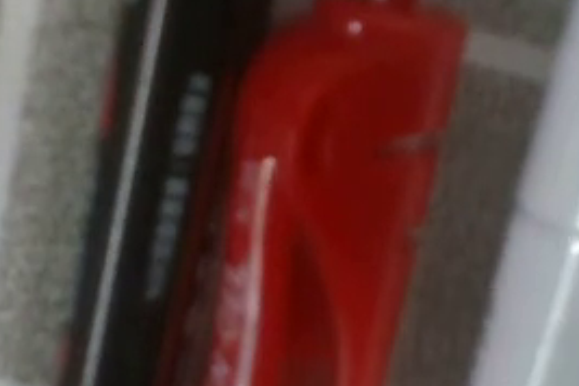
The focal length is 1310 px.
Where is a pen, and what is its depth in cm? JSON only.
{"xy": [345, 98], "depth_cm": 9.7}
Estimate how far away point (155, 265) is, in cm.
10.2
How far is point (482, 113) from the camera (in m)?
0.110
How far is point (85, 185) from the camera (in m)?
0.112
